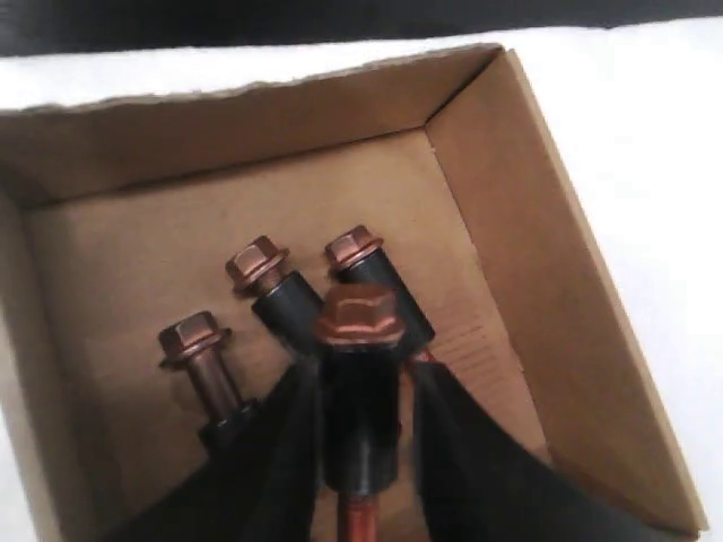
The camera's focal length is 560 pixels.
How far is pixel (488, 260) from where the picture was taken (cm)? 21
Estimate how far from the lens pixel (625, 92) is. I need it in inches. 11
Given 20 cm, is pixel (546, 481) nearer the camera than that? Yes.
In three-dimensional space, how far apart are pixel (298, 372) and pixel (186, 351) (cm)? 6
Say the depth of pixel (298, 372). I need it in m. 0.11
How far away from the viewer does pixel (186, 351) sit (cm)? 16
